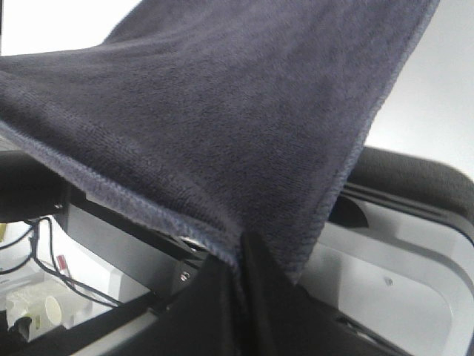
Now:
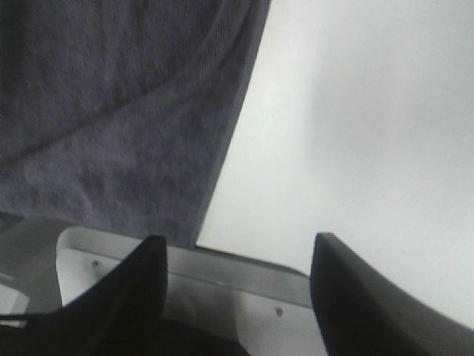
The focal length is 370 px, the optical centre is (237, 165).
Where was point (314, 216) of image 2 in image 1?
[458, 122]
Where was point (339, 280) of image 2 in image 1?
on the gripper
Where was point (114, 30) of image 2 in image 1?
out of view
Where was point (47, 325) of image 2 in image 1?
on the gripper
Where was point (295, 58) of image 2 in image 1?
out of view
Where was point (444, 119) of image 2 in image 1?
out of view
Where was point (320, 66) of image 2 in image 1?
out of view
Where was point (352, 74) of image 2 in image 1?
out of view
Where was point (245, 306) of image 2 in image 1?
[353, 272]
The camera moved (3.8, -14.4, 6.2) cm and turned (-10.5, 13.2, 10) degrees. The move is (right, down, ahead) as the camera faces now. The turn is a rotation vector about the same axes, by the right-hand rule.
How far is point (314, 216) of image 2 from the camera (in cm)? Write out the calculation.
Same point in image 1: (458, 122)
Lens distortion: small
With the camera's turn undone = (458, 122) rotated by (10.5, -13.2, -10) degrees = (346, 30)
Parallax in y = 30 − 216 = -186 px
Pixels from centre = 30 − 165 = -135 px
Depth = (focal length × move down − pixels from centre × move ahead) ÷ parallax = (370 × (-14.4) − (-135) × 6.2) ÷ (-186) = (-5328 − (-837)) ÷ (-186) = -4491 ÷ (-186) = 24.1 cm
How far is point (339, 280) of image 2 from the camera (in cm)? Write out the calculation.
Same point in image 1: it moves with the camera, so can't triangulate
Depth by eye ≈ 9.4 cm
